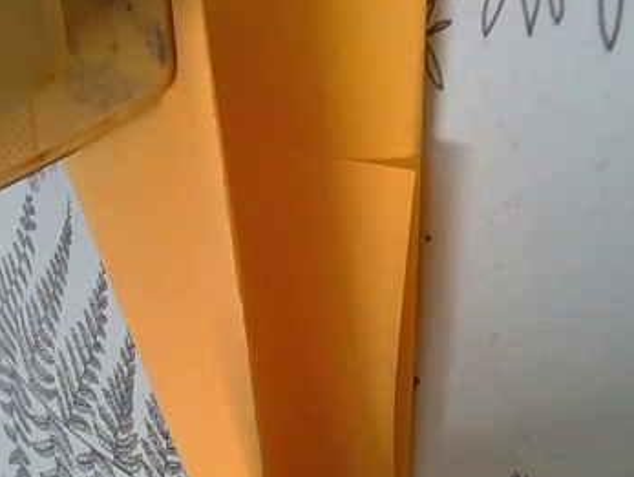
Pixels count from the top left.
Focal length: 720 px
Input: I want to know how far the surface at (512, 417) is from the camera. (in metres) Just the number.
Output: 0.07
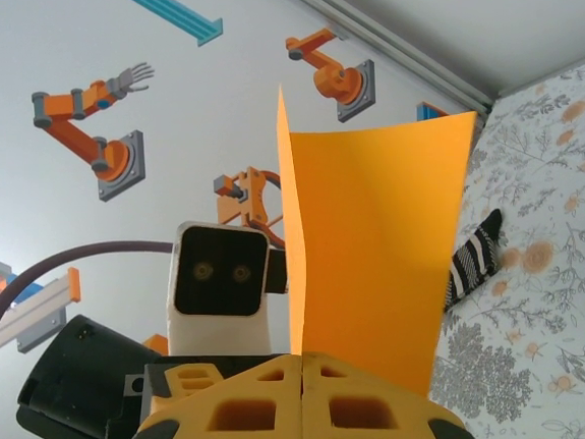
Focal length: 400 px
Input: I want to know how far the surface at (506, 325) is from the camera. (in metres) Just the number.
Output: 0.43
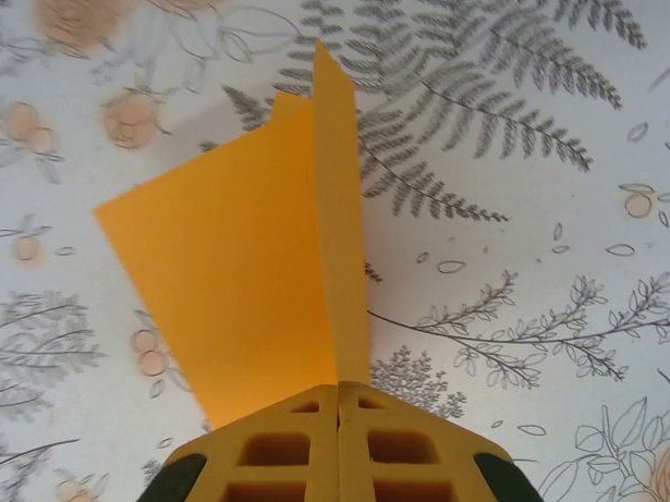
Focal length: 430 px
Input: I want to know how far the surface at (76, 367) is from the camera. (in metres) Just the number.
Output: 0.15
